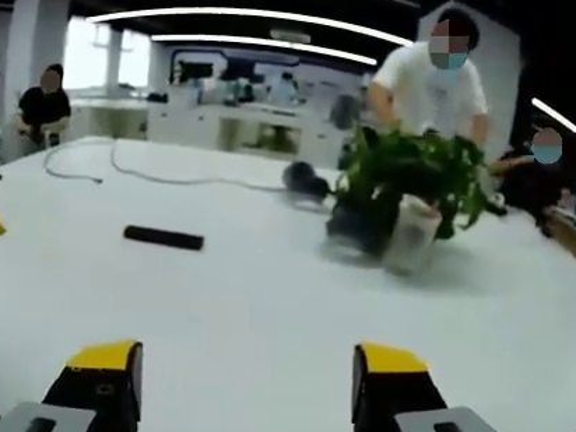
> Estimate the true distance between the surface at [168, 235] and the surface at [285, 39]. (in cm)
497.0 cm
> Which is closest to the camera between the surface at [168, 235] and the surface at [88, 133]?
the surface at [168, 235]
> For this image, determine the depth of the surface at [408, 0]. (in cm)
270.3 cm
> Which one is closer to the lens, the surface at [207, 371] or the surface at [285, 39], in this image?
the surface at [207, 371]
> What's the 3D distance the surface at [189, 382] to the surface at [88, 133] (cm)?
320.5 cm
